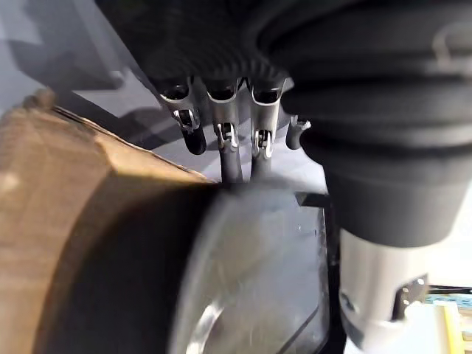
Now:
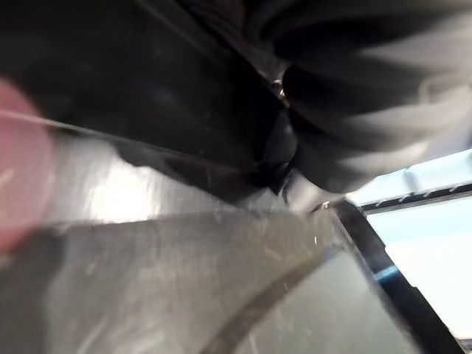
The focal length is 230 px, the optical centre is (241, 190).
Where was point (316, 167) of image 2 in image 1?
moved
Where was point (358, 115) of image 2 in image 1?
moved
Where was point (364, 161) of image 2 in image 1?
moved
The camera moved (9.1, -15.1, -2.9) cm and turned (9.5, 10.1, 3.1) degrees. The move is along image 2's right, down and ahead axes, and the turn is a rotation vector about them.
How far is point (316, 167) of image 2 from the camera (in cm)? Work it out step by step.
Same point in image 1: it moved, so can't triangulate
Estimated depth ≈ 9.6 cm
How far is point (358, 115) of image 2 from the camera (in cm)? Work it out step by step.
Same point in image 1: it moved, so can't triangulate
Estimated depth ≈ 7.7 cm
